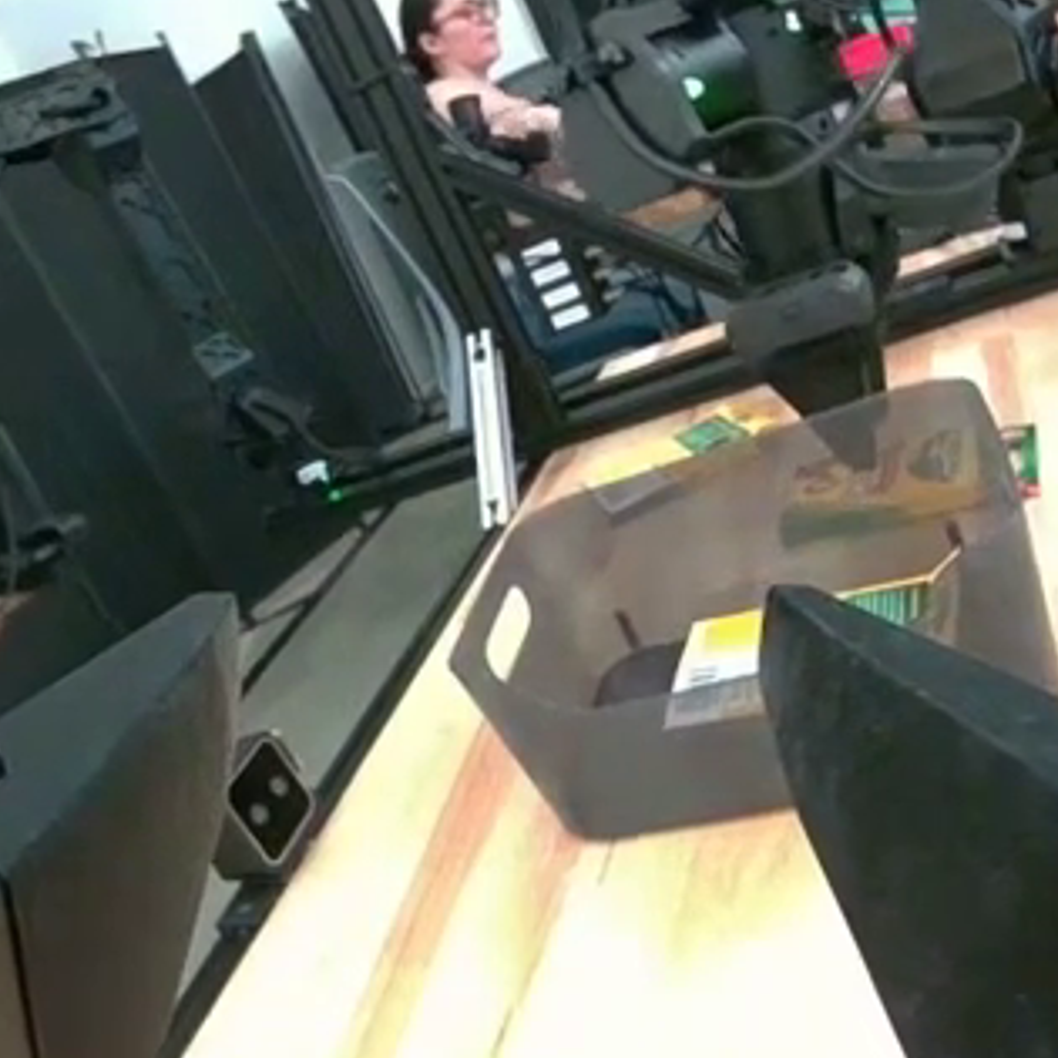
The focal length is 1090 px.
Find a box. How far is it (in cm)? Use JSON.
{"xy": [606, 643], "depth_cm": 48.9}
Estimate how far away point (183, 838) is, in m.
0.08
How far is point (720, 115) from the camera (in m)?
0.43
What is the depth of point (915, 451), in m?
0.42
